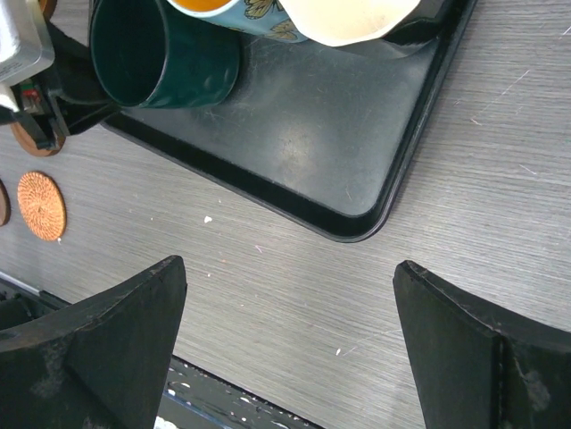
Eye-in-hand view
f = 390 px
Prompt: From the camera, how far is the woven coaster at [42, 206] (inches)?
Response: It's roughly 21.3 in from the lens.

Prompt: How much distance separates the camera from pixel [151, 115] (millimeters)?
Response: I'd estimate 409 mm.

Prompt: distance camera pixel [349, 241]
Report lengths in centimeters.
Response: The camera is 30.7 cm from pixel [349, 241].

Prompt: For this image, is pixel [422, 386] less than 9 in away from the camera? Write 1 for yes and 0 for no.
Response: 1

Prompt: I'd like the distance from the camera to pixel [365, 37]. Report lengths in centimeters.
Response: 18.0 cm from the camera.

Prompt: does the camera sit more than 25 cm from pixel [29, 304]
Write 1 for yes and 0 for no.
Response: 1

